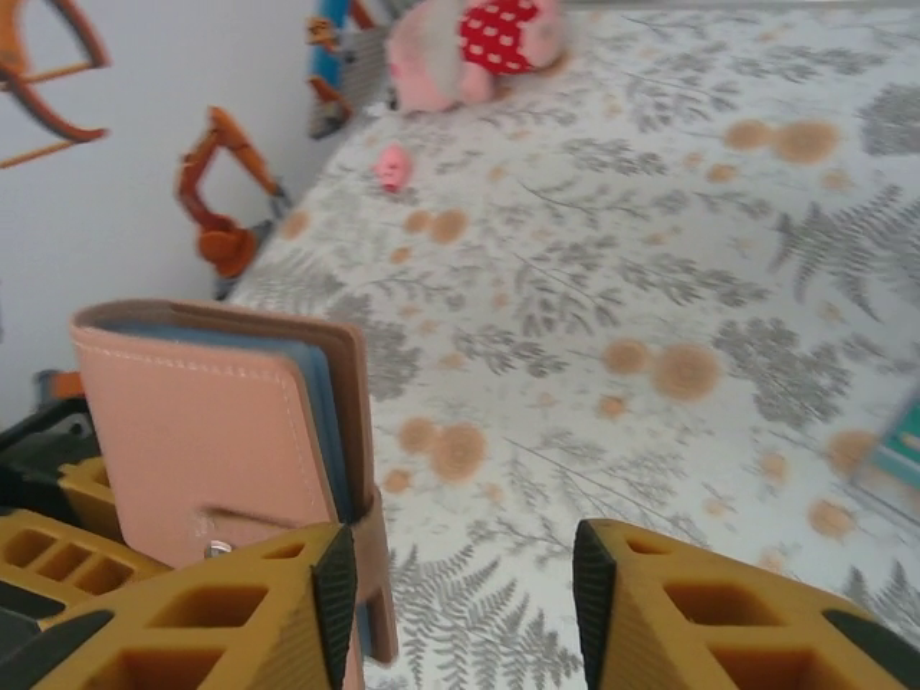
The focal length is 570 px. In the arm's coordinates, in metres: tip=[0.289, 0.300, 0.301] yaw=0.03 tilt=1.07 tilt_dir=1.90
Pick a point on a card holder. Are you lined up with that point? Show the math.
Card holder: pixel (232, 410)
Spot straight below the gripper: (712, 636)
Gap right in the image ≈ -0.049 m
Gap up in the image ≈ 0.030 m
Image right, in the arm's axes = (cos(yaw), sin(yaw)) = (cos(0.03), sin(0.03)) = (1.000, 0.030)
Image up, in the arm's axes = (-sin(yaw), cos(yaw)) = (-0.030, 1.000)
Move = gap right × image right + gap up × image up = -0.049 × (1.000, 0.030) + 0.030 × (-0.030, 1.000) = (-0.050, 0.029) m
New position = tip + move = (0.289, 0.300) + (-0.050, 0.029) = (0.239, 0.329) m
Length of the move = √((-0.050)² + 0.029²) = 0.058 m
Lined up (within 0.02 m)? 0.058 ≥ 0.02, so no
